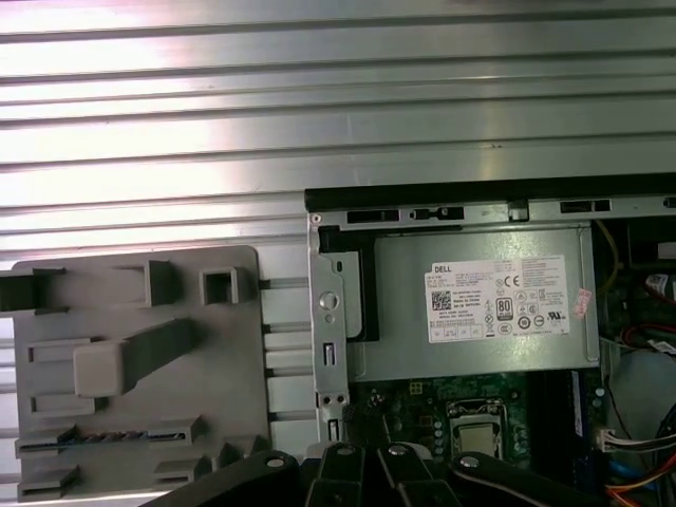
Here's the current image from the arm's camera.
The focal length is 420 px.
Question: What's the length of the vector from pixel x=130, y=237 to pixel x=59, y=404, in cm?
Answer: 15.5 centimetres.

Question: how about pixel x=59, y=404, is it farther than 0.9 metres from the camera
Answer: Nope.

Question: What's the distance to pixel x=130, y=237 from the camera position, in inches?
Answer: 14.8 inches.

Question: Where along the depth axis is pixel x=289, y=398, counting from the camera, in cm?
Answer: 37.5 centimetres.

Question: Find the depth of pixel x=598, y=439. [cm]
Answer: 34.3 centimetres.

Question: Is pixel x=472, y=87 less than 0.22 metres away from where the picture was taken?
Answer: Nope.

